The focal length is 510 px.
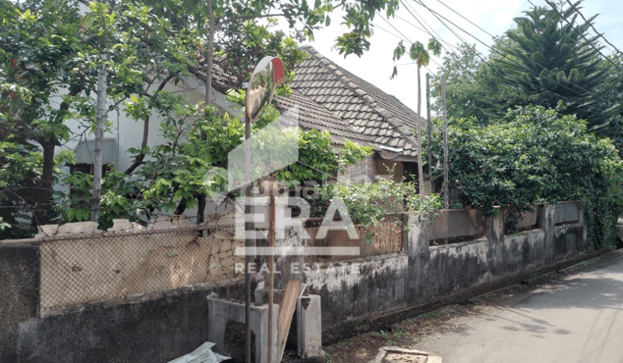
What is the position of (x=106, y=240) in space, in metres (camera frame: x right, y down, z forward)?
(-2.09, 0.61, 5.09)

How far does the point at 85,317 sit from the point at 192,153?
7.60 ft

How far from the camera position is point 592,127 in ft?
56.6

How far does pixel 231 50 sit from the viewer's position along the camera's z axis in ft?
31.9

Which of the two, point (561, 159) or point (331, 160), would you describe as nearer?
point (331, 160)

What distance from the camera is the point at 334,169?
7.18 metres

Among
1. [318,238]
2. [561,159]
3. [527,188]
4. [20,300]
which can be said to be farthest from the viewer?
[561,159]

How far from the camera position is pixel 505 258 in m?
11.2

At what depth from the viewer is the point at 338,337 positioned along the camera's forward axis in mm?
7044

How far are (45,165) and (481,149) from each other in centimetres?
822

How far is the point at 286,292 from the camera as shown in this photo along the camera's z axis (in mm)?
5899

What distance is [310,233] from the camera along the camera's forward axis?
6898 millimetres

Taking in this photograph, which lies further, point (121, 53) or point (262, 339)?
point (121, 53)

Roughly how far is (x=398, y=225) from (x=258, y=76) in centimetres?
403

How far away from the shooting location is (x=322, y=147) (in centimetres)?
702

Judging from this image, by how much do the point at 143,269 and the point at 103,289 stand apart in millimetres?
465

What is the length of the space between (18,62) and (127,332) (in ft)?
11.4

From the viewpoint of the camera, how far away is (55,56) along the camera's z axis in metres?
6.11

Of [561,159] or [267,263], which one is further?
[561,159]

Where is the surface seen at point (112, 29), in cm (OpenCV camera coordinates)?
(-289, -221, 730)

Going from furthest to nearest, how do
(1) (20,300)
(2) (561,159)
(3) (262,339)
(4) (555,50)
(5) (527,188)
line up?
(4) (555,50)
(2) (561,159)
(5) (527,188)
(3) (262,339)
(1) (20,300)

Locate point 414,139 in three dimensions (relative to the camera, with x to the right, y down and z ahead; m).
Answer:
(2.28, -0.93, 11.35)

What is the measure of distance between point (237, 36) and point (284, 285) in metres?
5.42
